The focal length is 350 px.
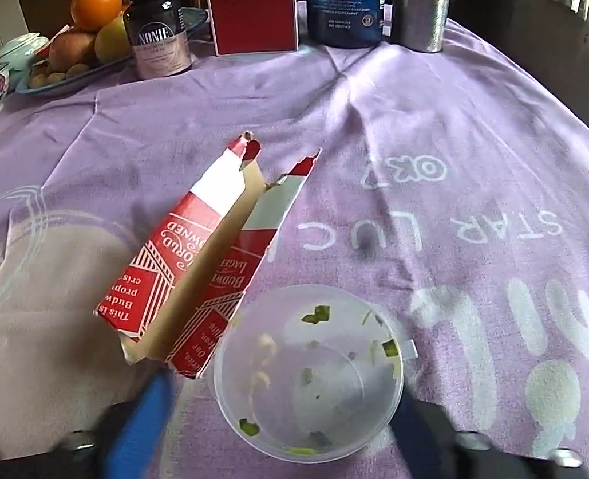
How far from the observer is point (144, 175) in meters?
0.202

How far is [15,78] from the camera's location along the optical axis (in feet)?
1.314

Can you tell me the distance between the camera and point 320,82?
0.937ft

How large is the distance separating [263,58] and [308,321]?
314 mm

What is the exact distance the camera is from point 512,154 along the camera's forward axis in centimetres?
21.6

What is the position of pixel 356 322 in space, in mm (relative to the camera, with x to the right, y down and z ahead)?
(19, 25, 104)

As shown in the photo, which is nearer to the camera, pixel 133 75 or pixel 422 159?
pixel 422 159

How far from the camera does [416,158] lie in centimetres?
20.9

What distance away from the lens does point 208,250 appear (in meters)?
0.128

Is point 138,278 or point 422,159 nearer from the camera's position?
point 138,278

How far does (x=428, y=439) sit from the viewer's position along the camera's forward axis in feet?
0.237

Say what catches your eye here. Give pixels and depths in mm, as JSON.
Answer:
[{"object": "dirty plastic cup", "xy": [309, 371], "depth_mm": 99}]

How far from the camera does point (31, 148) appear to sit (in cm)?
25.7

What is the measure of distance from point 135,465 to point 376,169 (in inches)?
7.31

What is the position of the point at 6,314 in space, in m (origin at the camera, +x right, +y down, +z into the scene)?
(-0.158, 0.036, 0.142)

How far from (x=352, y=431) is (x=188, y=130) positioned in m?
0.220

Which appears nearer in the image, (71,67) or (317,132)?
(317,132)

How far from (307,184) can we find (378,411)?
131mm
